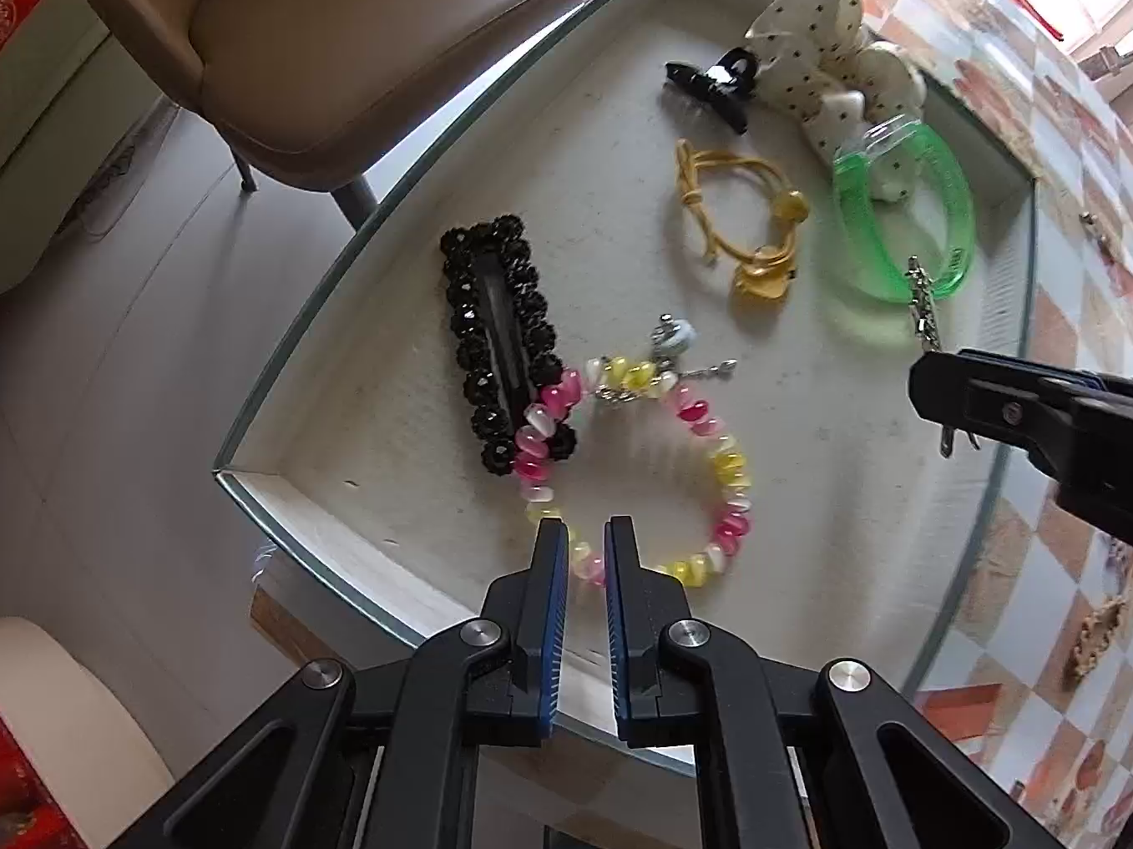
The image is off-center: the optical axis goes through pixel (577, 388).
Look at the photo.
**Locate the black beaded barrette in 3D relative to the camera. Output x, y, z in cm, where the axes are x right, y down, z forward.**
(-2.0, -0.3, 14.8)

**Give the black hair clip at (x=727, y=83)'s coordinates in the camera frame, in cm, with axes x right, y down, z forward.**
(5.4, -12.2, 16.6)

